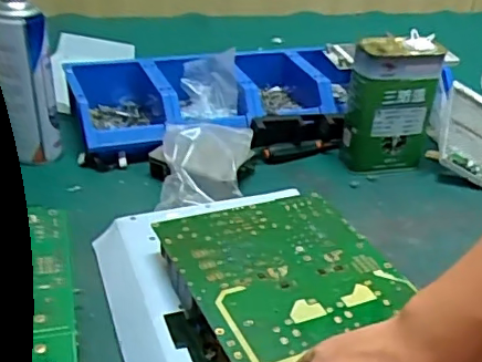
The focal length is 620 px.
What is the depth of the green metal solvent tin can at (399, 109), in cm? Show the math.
Edges: (401, 36), (377, 170)
Actual size ≈ 19.1 cm
Size in the image = √((401 - 377)² + (170 - 36)²) = 136 px
Distance = focal length × actual size / size in the image = 620 × 19.1 / 136 = 87.1 cm
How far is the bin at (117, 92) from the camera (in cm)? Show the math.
Edges: (71, 108), (172, 108)
Actual size ≈ 14.5 cm
Size in the image = 172 - 71 = 101 px
Distance = focal length × actual size / size in the image = 620 × 14.5 / 101 = 89.0 cm
